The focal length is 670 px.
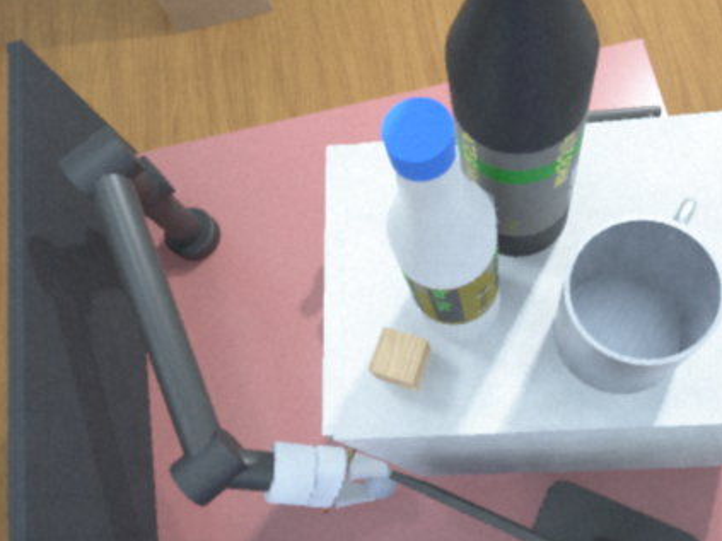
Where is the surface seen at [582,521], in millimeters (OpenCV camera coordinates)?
(305, 344, 870)

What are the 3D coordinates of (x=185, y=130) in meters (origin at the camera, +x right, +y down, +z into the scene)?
(-0.511, -0.409, 2.105)

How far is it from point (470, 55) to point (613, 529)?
76.3 cm

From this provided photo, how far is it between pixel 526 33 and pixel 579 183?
232mm

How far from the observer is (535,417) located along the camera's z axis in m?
0.449

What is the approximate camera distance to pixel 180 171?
1216mm

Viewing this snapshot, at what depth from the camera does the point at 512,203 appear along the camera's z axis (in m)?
0.411

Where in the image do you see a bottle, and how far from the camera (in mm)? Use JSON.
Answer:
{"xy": [523, 41], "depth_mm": 296}

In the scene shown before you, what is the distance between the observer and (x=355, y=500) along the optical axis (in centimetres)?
85.8

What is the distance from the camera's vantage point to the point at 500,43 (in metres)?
0.300

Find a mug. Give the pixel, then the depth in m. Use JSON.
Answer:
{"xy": [639, 301], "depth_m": 0.457}

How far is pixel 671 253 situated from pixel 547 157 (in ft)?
0.377

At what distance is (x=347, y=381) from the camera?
1.600 feet

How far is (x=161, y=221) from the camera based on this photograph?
1041mm

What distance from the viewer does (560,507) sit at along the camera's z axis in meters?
0.882

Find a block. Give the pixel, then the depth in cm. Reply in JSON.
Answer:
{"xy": [400, 359], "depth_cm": 45.2}
